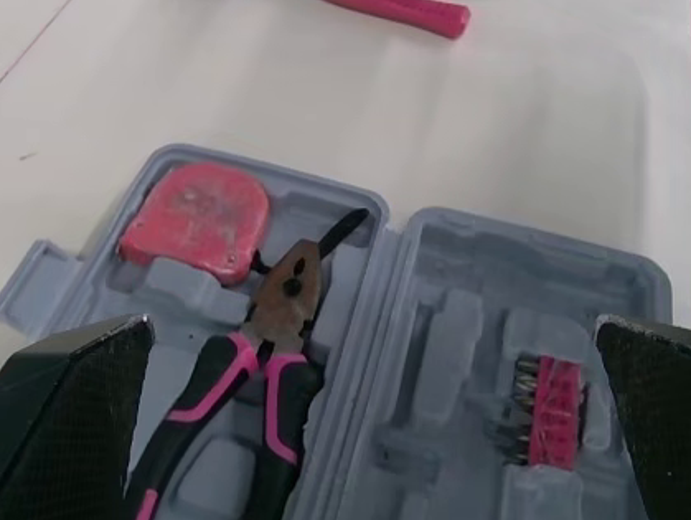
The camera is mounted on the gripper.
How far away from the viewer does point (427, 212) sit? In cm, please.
31.1 cm

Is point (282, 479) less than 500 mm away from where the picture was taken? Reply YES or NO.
YES

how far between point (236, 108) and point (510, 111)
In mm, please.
158 mm

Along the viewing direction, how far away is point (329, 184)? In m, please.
0.314 m

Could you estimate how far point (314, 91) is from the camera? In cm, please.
37.8 cm

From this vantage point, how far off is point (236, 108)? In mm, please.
366 mm

